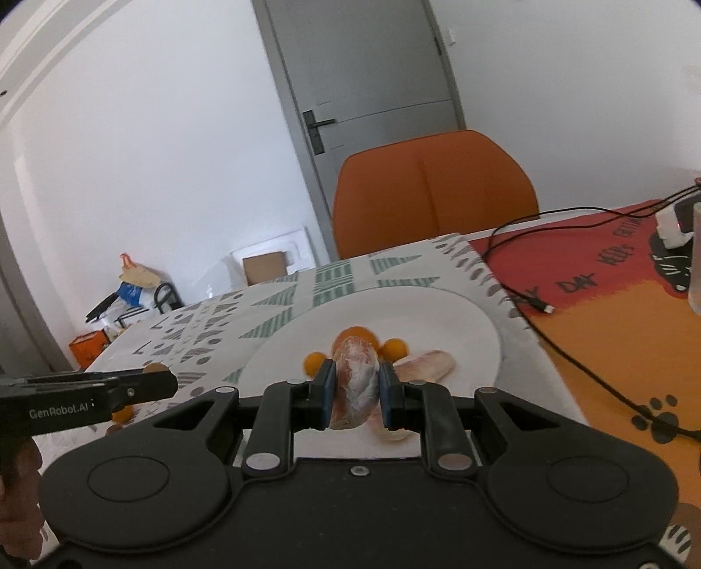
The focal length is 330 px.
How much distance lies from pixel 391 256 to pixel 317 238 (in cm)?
130.3

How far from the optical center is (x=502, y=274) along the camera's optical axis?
37.0 centimetres

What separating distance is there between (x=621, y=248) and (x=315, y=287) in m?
0.437

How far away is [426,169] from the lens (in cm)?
73.7

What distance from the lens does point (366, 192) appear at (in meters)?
0.712

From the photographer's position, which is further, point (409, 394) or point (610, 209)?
point (610, 209)

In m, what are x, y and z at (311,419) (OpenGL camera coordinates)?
(-0.014, -0.038, -0.089)

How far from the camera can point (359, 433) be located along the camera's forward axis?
0.697 feet

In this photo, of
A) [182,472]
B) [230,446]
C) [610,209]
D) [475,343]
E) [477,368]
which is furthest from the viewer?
[610,209]

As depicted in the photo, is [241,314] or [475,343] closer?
[475,343]

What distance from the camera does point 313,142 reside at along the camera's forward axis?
1.523m

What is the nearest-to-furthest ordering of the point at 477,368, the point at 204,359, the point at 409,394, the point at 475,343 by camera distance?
1. the point at 409,394
2. the point at 477,368
3. the point at 475,343
4. the point at 204,359

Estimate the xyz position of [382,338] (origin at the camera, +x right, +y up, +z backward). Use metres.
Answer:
(0.020, -0.044, -0.296)

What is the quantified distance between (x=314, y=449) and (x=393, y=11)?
1858 millimetres

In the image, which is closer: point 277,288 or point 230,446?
point 230,446

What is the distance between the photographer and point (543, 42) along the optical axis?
625 mm

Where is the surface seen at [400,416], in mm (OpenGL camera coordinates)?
(12, -37, -90)

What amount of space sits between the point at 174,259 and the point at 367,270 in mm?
1727

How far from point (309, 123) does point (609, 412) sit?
1.660 m

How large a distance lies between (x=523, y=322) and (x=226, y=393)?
0.784ft

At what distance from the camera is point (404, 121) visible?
1.491 meters

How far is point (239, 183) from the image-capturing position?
1.595 m

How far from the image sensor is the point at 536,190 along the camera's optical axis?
1051mm
